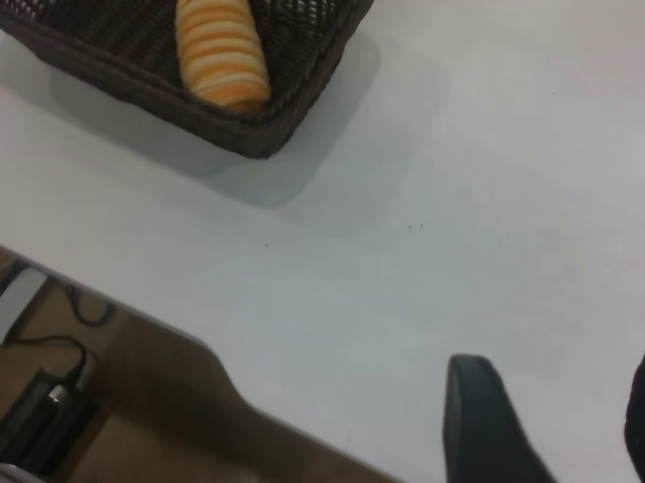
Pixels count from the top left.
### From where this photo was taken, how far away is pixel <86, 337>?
4ft

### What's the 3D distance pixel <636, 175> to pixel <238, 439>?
3ft

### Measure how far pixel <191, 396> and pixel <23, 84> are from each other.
3ft

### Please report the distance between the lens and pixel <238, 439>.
4ft

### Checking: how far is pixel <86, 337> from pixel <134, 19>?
3ft

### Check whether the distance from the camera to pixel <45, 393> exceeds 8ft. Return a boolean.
False

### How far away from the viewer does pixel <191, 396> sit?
4ft

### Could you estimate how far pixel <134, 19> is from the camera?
2ft

